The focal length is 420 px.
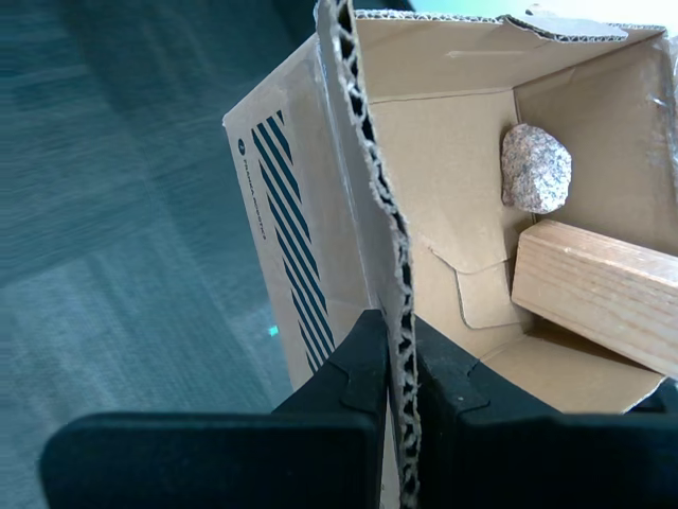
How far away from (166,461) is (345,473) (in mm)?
16

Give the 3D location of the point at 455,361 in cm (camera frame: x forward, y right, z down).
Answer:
(7.5, 1.9, 1.8)

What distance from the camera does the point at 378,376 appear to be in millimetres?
69

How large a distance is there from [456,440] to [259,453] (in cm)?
3.5

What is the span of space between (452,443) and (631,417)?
0.030 meters

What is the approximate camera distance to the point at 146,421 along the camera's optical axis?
3.5cm

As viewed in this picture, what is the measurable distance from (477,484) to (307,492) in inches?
1.04

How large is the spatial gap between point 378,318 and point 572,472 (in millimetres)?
63

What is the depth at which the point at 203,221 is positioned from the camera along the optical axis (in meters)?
0.465

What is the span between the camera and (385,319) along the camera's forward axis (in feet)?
0.314

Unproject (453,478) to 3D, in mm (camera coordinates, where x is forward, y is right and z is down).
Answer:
(61, 16, 32)

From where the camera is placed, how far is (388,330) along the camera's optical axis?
0.091 m

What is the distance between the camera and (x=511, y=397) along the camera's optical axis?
0.063m

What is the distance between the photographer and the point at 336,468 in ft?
0.120

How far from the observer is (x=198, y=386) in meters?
0.441

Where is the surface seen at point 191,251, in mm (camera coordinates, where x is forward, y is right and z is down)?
(460, -169, -9)

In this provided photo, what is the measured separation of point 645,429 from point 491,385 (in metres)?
0.032

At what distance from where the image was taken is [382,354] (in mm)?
78
